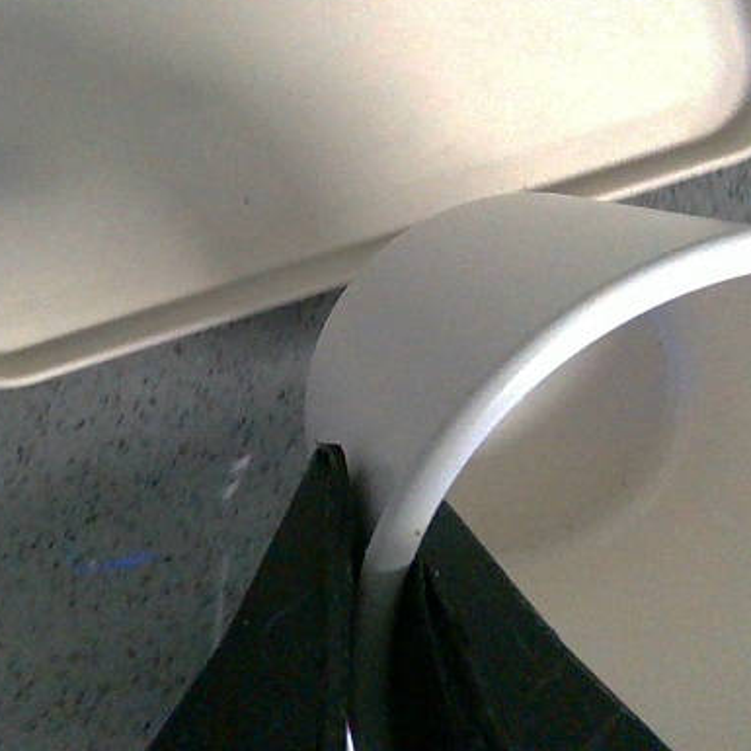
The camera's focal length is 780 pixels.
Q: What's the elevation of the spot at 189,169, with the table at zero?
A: Relative to the table, the height of the spot at 189,169 is 0.0 inches.
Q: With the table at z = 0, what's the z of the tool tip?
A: The tool tip's height over the table is 5.4 inches.
